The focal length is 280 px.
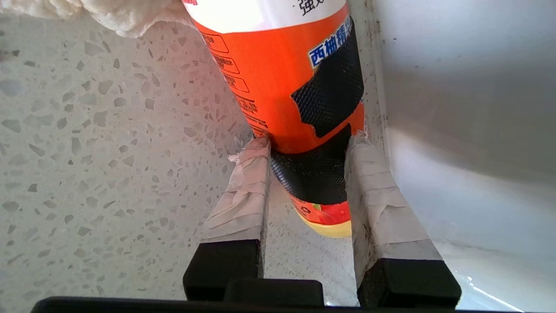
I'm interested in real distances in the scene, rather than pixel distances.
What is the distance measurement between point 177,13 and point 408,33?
94 mm

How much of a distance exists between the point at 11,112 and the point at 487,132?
0.185 m

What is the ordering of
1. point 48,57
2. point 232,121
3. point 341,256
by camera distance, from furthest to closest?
1. point 341,256
2. point 232,121
3. point 48,57

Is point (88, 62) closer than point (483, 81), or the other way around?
point (88, 62)

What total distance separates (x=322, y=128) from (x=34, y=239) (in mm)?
110

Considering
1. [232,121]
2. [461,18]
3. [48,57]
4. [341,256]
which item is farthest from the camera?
[341,256]

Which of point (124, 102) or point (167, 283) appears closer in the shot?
point (124, 102)

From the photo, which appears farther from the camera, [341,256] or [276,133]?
[341,256]

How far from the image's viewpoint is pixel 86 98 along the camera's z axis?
3.64 inches

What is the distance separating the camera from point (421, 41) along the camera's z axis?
120mm

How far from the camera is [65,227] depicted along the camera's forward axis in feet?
0.328

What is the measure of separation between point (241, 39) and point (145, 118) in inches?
1.92

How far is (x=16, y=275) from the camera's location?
9.4cm

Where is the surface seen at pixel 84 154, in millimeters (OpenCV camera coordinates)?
(-68, -1, 97)

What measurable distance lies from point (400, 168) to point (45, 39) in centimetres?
19.0

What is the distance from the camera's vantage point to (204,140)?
131mm

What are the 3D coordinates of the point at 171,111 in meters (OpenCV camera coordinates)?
(-0.044, -0.019, 0.115)

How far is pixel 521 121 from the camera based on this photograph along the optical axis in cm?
12.2

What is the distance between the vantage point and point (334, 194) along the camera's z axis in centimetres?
14.3

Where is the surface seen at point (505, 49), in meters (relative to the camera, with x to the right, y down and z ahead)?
(0.085, -0.041, 0.105)

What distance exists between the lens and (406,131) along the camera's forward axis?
0.533 ft

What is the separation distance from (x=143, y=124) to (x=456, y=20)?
0.415 feet

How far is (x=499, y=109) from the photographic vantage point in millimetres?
123
